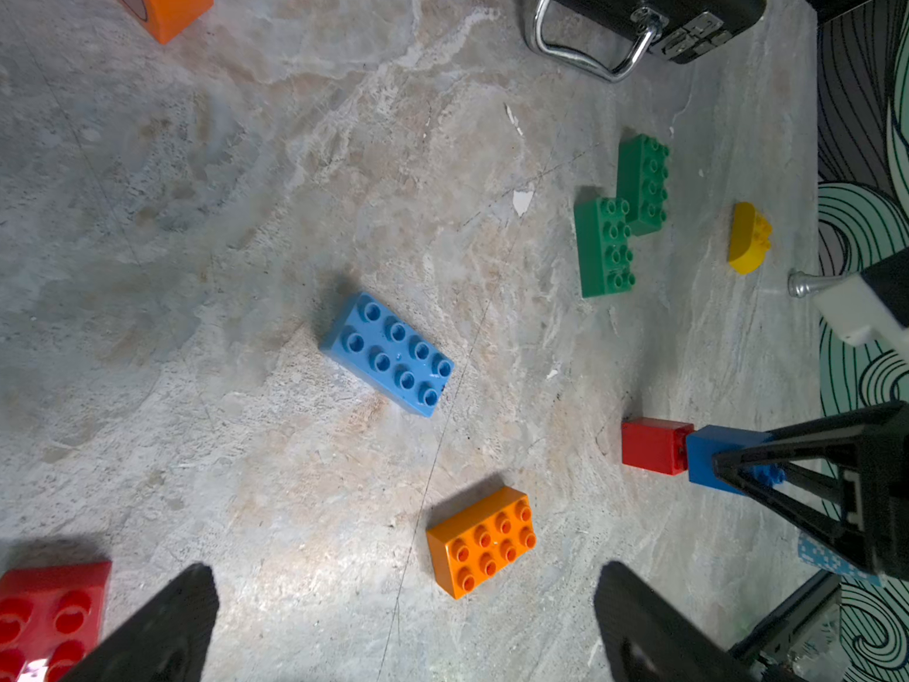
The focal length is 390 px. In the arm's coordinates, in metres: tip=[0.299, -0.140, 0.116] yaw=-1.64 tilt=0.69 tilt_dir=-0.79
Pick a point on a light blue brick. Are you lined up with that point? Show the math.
Light blue brick: pixel (371, 342)
Where the gripper would land if lowered vertically: (296, 472)
Error right in the picture ≈ 0.030 m
Error up in the picture ≈ 0.059 m
Picture right, in the arm's axes = (cos(yaw), sin(yaw)) = (cos(-1.64), sin(-1.64)) = (-0.069, -0.998)
Picture up, in the arm's axes = (-sin(yaw), cos(yaw)) = (0.998, -0.069)
Move = error right × picture right + error up × picture up = 0.030 × (-0.069, -0.998) + 0.059 × (0.998, -0.069) = (0.057, -0.034) m
Goal = tip + move = (0.299, -0.140) + (0.057, -0.034) = (0.356, -0.174) m
Length of the move = √(0.057² + (-0.034)²) = 0.066 m
Lined up (within 0.02 m)? 0.066 ≥ 0.02, so no
